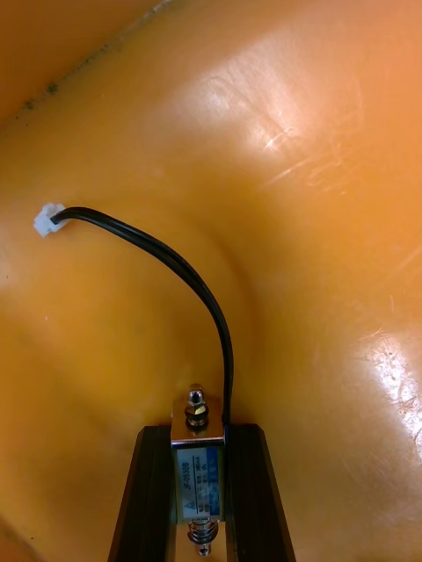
From where the picture was taken, the surface at column 189, row 391 is about 9.4 cm away.
Taking depth into account, the surface at column 326, row 397 and the yellow bin at pixel column 307, row 175 are 6.0 cm apart.
The distance between the camera and the yellow bin at pixel column 307, row 175 comes out to 7.9 cm.
The distance between the camera and the surface at column 342, row 550 comes out to 11.2 cm.
The depth of the surface at column 80, row 124 is 7.7 cm.
A string stretched from the surface at column 189, row 391 to the surface at column 342, row 550 would measure 7.9 cm.
Measured point to point, the surface at column 397, row 156 and the surface at column 142, row 479 are 9.4 cm apart.
